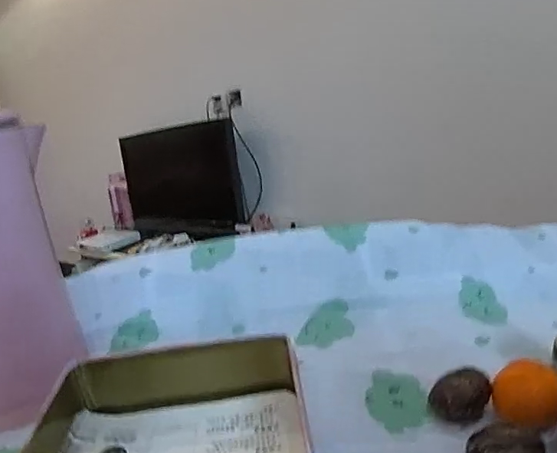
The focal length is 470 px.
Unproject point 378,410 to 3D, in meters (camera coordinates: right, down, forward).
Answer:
(0.063, 0.113, 0.271)

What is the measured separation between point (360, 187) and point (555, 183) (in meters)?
0.667

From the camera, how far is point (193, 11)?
1955 millimetres

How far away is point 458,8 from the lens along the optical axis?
126.1 cm

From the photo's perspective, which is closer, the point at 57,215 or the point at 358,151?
the point at 358,151

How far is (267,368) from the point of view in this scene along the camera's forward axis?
292mm

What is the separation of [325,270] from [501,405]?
0.228 m

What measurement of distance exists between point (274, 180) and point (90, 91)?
1.502 metres

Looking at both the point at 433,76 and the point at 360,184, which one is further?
the point at 360,184

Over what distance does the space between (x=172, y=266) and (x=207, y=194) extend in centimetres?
153.0

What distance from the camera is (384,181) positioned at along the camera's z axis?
156.6 cm

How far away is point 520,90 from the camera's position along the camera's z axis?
1.205 m

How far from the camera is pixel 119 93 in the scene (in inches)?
95.72

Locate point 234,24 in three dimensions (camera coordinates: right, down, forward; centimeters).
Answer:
(-18.9, -85.4, 182.9)

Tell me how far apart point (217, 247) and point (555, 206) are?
44.66 inches

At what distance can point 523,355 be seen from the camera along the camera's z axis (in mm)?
314

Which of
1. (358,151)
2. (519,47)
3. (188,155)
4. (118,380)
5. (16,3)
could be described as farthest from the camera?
(16,3)

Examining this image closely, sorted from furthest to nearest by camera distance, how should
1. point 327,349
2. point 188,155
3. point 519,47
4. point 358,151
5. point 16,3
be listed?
point 16,3 → point 188,155 → point 358,151 → point 519,47 → point 327,349

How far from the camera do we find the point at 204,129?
6.162ft

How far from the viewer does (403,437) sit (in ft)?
0.796

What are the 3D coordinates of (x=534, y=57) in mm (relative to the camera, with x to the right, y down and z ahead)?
(703, -535, 1154)

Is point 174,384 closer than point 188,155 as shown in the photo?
Yes

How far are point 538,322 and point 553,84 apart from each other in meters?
1.072
